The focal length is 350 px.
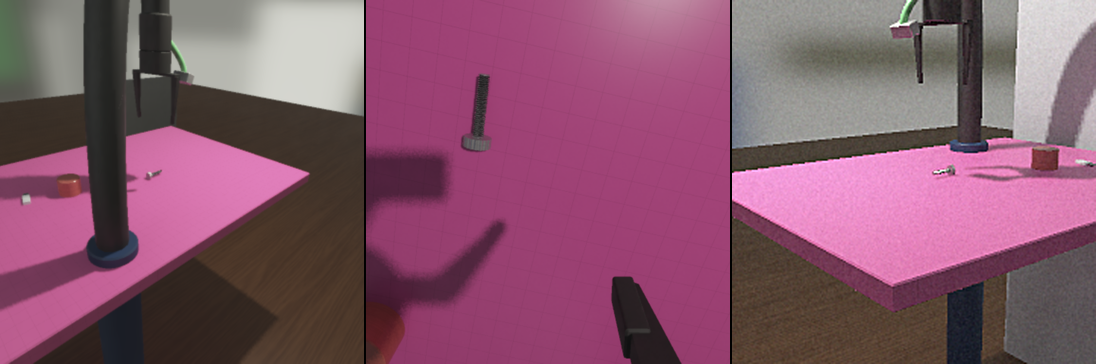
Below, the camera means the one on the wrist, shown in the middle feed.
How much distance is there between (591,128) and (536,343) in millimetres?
197

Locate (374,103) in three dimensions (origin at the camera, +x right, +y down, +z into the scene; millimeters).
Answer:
(-121, -55, 245)

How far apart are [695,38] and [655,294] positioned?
0.20 metres

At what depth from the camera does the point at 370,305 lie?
11.73 inches

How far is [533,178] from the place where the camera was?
0.26 meters

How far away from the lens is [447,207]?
0.888 ft

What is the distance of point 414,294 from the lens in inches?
11.80

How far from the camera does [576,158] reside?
254 millimetres

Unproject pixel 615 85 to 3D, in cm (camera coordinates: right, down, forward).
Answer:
(4.5, -6.4, 23.5)

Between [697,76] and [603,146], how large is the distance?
2.95 inches

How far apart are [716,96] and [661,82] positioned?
1.47 inches

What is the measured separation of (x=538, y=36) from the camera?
0.743 feet

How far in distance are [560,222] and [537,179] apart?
0.04 metres

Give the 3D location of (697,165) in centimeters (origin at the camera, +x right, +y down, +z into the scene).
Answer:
(10.6, -1.2, 25.2)

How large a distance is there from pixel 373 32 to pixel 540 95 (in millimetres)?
116

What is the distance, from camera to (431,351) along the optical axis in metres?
0.32

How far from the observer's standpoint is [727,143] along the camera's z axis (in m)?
0.25

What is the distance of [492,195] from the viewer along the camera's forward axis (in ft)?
0.87

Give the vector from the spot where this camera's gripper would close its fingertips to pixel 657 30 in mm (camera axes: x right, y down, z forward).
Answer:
(97, -124, 126)
